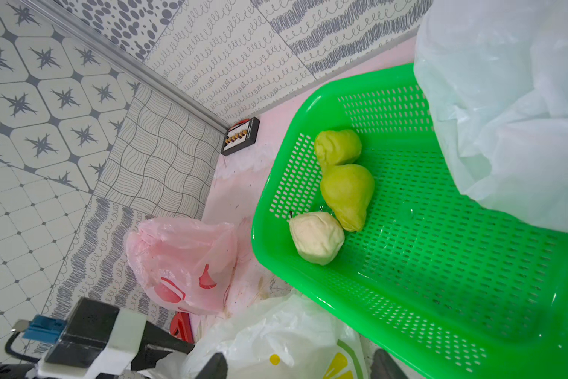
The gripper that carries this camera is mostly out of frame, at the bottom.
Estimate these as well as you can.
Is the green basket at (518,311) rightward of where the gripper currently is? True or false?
true

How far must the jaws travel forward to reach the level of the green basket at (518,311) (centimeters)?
11 centimeters forward.

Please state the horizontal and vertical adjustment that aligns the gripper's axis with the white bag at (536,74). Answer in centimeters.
The in-plane displacement from the gripper axis to the white bag at (536,74) amounts to 16 centimeters to the right and 9 centimeters up.

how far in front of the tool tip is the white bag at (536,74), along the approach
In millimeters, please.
Roughly 134 millimeters.

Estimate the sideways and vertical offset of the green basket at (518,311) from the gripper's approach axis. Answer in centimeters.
Shift 20 centimeters to the right and 9 centimeters down.

